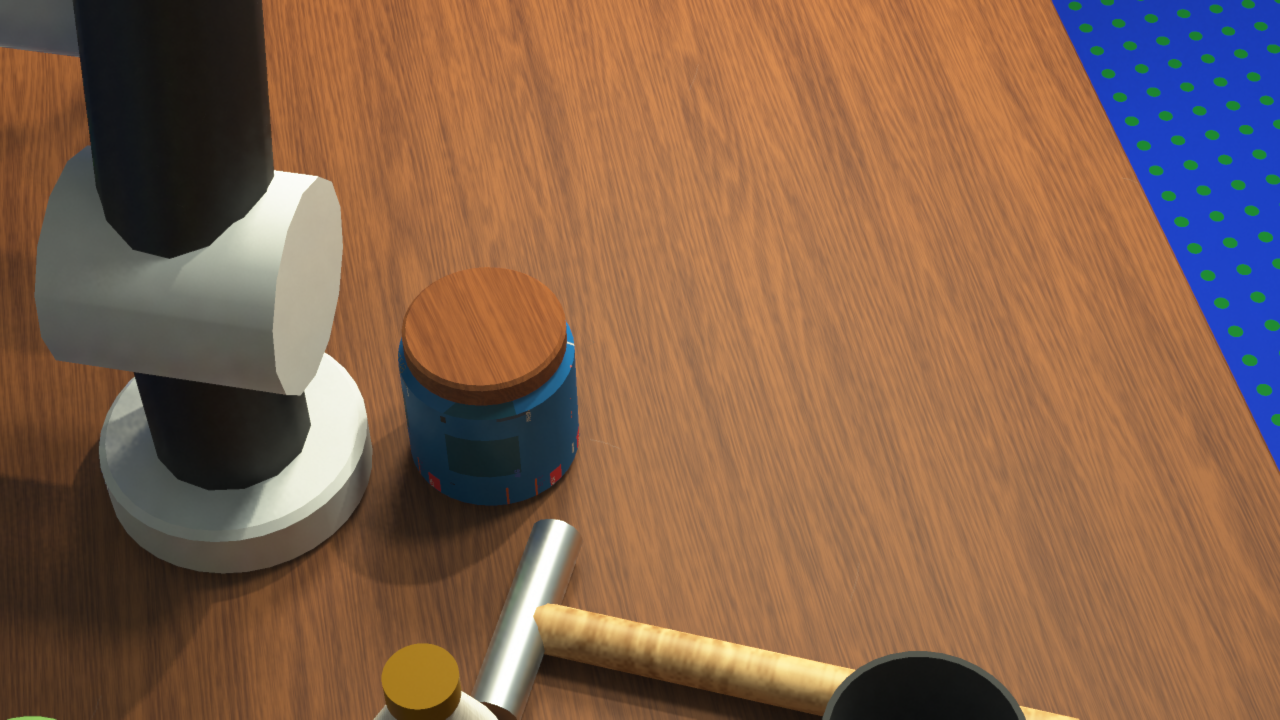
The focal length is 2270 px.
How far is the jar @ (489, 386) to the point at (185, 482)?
6.6 inches
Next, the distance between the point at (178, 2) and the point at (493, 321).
9.9 inches
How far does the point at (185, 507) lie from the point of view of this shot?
44.6 inches
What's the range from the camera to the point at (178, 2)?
37.3 inches
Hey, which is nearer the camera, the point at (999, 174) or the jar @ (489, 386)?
the jar @ (489, 386)
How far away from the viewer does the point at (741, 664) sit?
42.5 inches
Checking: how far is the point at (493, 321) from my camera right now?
44.4 inches
